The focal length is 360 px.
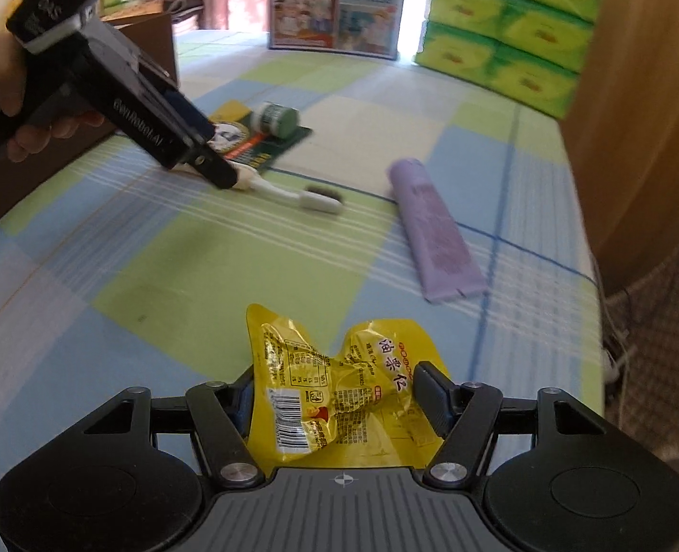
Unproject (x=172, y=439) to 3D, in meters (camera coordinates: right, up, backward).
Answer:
(-0.072, -0.070, -0.129)

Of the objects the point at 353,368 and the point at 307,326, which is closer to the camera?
the point at 353,368

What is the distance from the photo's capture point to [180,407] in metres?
0.08

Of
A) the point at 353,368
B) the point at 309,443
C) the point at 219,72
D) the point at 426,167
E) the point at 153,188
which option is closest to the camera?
the point at 309,443

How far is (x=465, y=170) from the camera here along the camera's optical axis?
0.993 feet

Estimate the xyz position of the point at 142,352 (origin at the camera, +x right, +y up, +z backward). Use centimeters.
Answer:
(-10.7, -4.1, -16.9)

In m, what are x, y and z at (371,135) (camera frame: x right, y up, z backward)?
(0.031, 0.137, -0.329)

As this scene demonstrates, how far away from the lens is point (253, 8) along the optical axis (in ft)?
4.23

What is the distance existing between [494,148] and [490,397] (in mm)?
328

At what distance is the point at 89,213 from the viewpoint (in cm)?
24.1

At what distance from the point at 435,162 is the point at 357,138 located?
0.257 ft

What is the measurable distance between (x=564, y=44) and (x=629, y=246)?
0.51 metres

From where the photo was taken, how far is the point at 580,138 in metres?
0.52

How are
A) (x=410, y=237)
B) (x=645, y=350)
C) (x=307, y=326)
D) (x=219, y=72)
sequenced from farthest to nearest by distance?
(x=645, y=350), (x=219, y=72), (x=410, y=237), (x=307, y=326)

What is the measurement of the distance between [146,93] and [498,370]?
0.24 meters

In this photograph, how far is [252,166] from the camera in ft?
0.91

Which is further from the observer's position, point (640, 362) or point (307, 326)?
point (640, 362)

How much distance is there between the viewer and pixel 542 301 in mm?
212

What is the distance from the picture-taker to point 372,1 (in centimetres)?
43.5

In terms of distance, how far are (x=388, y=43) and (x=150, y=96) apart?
0.48 metres

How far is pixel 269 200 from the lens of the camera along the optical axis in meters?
0.26

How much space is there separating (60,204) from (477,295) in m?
0.35

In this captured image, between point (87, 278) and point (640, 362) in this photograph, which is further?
point (640, 362)
